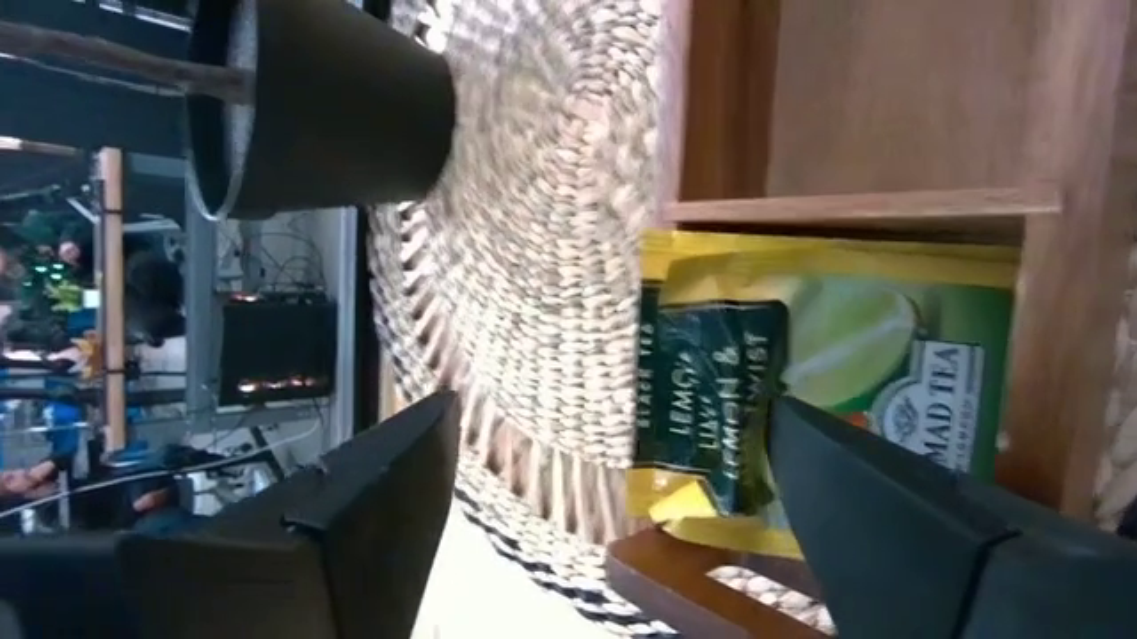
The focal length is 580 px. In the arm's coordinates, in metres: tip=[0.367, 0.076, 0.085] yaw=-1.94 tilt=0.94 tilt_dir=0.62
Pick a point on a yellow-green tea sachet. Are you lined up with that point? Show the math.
Yellow-green tea sachet: at (764, 391)
Going straight down, the gripper lands at: (686, 421)
Offset right in the image ~ 0.016 m
Offset up in the image ~ 0.006 m
Image right, in the arm's axes = (cos(yaw), sin(yaw)) = (cos(-1.94), sin(-1.94)) = (-0.361, -0.933)
Image up, in the arm's axes = (-sin(yaw), cos(yaw)) = (0.933, -0.361)
Move = offset right * image right + offset up * image up = 0.016 * (-0.361, -0.933) + 0.006 * (0.933, -0.361) = (0.000, -0.017) m
Target = tip + move = (0.367, 0.076) + (0.000, -0.017) = (0.367, 0.059) m
Length of the move = sqrt(0.000**2 + (-0.017)**2) = 0.017 m
Lined up (within 0.02 m)? 0.017 < 0.02, so yes
